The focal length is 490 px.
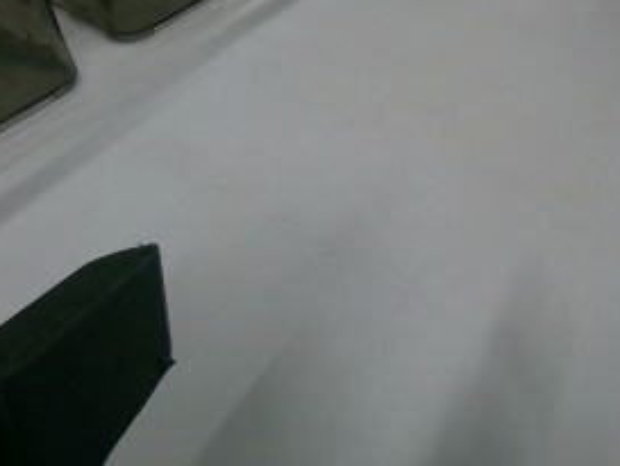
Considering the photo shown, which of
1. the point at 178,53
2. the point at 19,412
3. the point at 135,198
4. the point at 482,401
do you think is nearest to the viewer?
the point at 19,412

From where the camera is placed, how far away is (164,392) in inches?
4.84

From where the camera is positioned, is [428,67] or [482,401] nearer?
[482,401]

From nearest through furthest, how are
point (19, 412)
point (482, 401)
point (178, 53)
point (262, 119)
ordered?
point (19, 412)
point (482, 401)
point (262, 119)
point (178, 53)

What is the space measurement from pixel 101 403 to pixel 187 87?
144 millimetres

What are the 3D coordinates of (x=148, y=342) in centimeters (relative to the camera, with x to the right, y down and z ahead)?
(-2.5, 1.7, 8.2)

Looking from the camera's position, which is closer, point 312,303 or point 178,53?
point 312,303

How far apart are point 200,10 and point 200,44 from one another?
2.5cm

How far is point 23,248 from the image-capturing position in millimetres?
147

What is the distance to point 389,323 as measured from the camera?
0.439 feet

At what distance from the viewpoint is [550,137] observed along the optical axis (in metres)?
0.18

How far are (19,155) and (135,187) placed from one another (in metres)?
0.04

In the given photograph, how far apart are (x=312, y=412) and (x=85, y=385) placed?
0.212 ft

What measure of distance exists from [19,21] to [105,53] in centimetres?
4.1

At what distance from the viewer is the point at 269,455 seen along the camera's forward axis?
0.11 m

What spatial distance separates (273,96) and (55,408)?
14.6 centimetres

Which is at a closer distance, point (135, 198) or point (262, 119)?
point (135, 198)

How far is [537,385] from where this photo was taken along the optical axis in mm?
123

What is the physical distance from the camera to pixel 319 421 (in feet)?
0.39

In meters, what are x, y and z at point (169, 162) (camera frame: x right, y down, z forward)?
(-0.046, -0.023, 0.168)

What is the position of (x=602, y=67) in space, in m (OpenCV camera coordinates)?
(0.133, -0.075, 0.209)

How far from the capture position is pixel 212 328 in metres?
0.13

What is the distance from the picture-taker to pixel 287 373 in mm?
126
